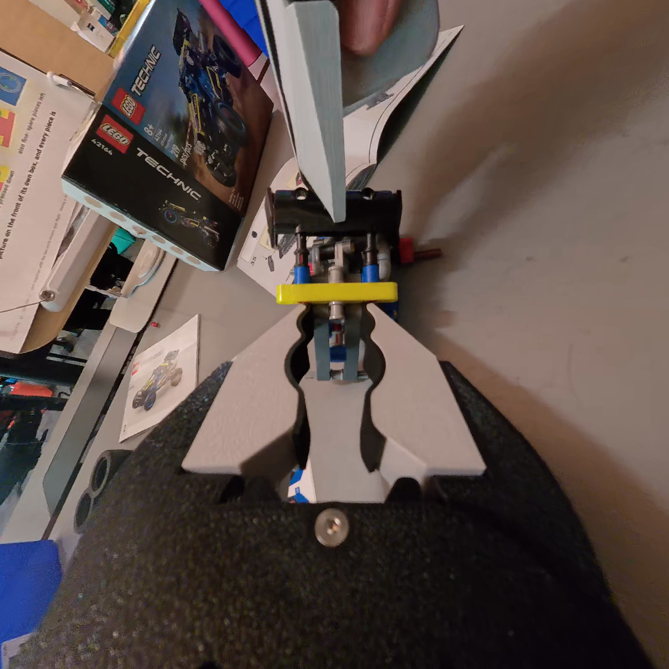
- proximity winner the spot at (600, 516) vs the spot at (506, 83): The spot at (600, 516).
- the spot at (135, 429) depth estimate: 0.300 m.
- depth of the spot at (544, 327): 0.128 m.
